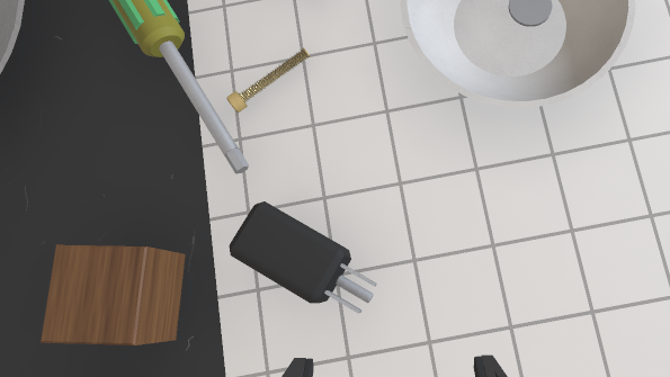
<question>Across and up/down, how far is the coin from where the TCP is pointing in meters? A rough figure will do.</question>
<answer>0.07 metres to the right and 0.08 metres up.</answer>
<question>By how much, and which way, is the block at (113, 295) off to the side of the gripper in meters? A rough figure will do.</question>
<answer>0.11 metres to the left.</answer>
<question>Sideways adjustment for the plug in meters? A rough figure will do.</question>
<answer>0.04 metres to the left.</answer>
